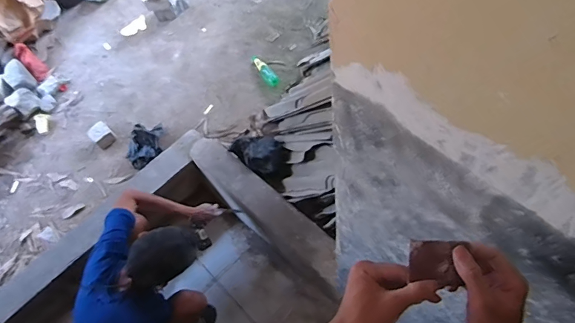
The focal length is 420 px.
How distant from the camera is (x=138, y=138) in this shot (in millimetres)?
2150

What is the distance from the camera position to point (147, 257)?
4.486 ft

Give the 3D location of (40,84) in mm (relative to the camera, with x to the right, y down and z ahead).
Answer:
(-1439, -450, 2475)

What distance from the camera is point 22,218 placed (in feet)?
6.991

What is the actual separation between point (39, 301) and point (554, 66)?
7.148 ft

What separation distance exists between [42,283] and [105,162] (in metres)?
0.674

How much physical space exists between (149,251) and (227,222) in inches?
26.86

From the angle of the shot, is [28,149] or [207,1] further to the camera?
[207,1]

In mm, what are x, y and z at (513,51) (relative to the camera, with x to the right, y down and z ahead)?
(171, -83, 322)

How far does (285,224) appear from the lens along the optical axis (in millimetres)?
1740

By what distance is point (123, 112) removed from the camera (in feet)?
7.763

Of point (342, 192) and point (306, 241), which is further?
point (306, 241)

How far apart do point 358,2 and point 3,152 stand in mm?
2472

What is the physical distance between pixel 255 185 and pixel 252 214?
0.134 meters

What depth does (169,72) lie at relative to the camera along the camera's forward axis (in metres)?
2.427

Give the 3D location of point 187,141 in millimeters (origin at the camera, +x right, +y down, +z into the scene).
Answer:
(-479, -95, 2041)

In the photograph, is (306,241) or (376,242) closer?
(376,242)

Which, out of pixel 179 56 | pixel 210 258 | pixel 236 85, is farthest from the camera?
pixel 179 56

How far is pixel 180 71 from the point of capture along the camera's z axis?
2.460 meters

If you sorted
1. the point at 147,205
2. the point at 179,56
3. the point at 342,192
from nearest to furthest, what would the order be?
the point at 342,192
the point at 147,205
the point at 179,56

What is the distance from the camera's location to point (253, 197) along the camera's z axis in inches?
71.11

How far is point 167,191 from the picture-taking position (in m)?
1.987

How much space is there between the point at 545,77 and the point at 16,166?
2.547 meters
